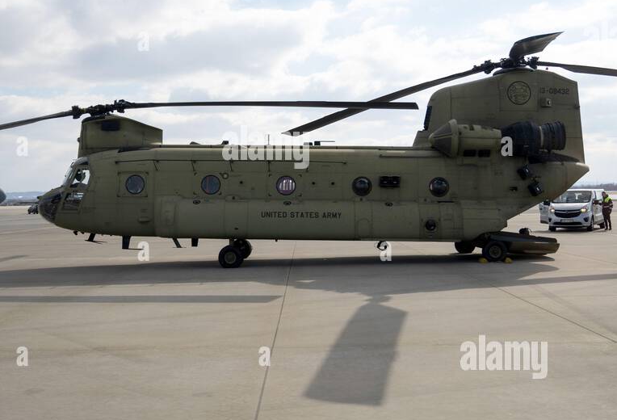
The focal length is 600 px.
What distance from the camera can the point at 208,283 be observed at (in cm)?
1215

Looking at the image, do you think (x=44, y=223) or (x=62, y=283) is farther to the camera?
(x=44, y=223)

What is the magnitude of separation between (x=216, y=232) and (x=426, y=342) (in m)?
8.49

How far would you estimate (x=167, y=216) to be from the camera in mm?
14625

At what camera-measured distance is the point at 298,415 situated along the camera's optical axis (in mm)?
4734

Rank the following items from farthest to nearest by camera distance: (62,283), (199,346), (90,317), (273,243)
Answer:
(273,243), (62,283), (90,317), (199,346)

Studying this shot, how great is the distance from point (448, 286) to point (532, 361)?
5.07 m

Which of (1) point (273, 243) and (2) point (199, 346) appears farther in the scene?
(1) point (273, 243)

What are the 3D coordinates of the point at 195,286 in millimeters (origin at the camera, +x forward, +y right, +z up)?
(11731, -2248, -1504)

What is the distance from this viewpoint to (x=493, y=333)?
7524 millimetres

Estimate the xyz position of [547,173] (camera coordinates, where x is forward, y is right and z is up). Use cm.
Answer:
(1580, 610, 96)

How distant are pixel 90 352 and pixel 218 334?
159 cm

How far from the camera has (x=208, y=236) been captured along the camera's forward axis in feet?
48.5

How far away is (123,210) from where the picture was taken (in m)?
14.7

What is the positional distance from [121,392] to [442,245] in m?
16.5

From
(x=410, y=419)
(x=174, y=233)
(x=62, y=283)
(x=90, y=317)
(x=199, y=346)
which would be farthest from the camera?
(x=174, y=233)

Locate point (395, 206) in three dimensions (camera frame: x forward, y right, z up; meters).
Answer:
(15.07, 2.14, 0.10)

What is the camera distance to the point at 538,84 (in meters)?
16.0

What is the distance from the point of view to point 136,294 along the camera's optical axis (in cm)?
1070

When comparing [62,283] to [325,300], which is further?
[62,283]

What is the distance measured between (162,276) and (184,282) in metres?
1.13

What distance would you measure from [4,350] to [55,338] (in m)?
0.67

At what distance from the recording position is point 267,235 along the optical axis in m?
14.8
